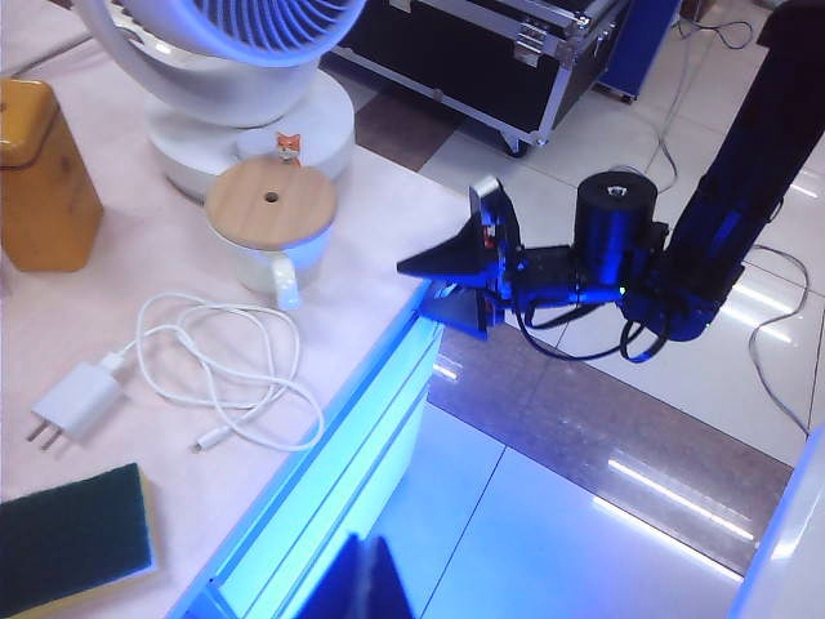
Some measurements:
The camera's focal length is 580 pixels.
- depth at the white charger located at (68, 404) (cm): 41.4
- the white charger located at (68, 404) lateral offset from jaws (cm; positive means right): -24.3
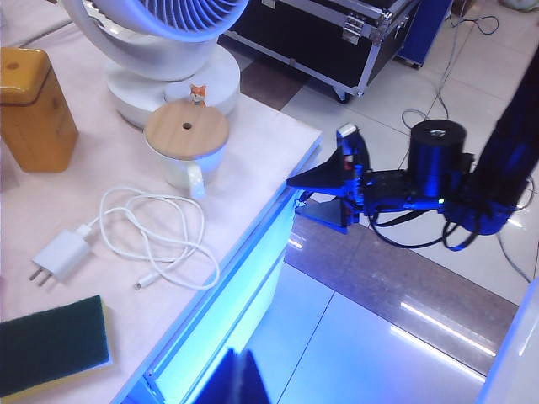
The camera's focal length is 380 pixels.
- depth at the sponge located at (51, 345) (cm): 36.2
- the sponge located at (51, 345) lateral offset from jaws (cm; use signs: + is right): -20.5
